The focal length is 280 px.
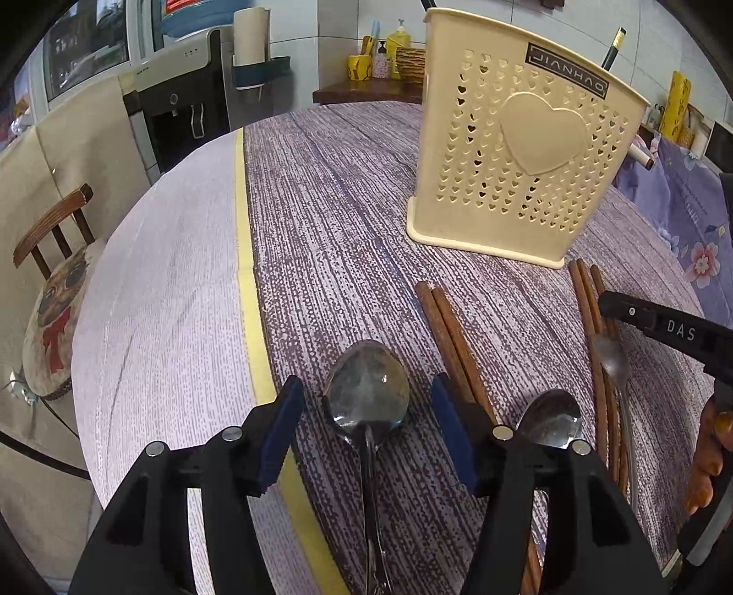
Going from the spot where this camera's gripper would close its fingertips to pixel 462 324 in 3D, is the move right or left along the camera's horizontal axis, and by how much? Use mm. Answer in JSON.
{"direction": "right", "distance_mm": 53}

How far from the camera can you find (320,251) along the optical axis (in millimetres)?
178

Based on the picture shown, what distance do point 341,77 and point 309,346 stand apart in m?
1.004

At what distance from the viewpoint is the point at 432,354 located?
13.9 centimetres

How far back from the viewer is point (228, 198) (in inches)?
8.81

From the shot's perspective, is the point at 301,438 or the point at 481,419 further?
the point at 301,438

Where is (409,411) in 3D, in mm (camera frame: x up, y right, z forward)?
(-47, 19, 121)

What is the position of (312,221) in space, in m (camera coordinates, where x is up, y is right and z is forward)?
(0.064, -0.041, 0.201)

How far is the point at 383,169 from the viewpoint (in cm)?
25.8

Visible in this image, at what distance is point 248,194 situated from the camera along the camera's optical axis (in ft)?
0.744

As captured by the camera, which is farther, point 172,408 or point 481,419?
point 172,408

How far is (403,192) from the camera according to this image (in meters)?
0.233

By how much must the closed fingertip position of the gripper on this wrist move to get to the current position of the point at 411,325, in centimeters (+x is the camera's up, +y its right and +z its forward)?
(2.5, 2.4, 1.9)

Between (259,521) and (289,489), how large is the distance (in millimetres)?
21

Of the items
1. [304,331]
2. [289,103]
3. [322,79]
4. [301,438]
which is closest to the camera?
[301,438]

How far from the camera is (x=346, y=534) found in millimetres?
86

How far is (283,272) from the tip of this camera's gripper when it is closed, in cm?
8.6

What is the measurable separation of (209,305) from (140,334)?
0.054 meters

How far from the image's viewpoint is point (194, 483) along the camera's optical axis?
61mm

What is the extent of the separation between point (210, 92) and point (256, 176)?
19.89 inches

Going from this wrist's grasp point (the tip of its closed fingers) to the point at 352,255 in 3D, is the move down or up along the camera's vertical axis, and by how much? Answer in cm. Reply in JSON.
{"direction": "up", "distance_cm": 6.9}

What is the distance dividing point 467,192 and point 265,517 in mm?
202

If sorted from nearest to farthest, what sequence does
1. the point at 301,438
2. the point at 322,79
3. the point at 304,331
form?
the point at 301,438 → the point at 304,331 → the point at 322,79

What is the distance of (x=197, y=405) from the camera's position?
115mm

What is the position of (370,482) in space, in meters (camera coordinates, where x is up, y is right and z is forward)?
(-0.063, 0.001, 0.087)

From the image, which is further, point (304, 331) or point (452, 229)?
point (452, 229)

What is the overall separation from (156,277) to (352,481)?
0.188 metres
